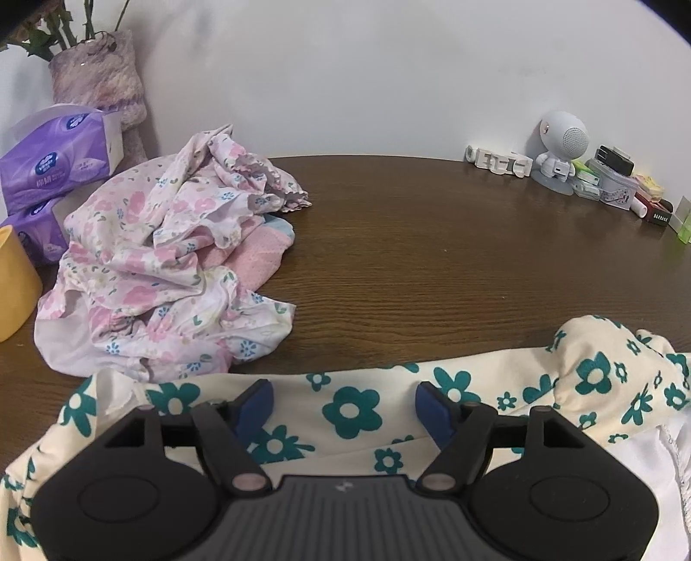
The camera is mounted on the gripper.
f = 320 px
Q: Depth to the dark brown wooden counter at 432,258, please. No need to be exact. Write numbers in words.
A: Ten inches
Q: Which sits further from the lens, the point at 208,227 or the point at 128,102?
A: The point at 128,102
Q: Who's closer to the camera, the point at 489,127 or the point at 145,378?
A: The point at 145,378
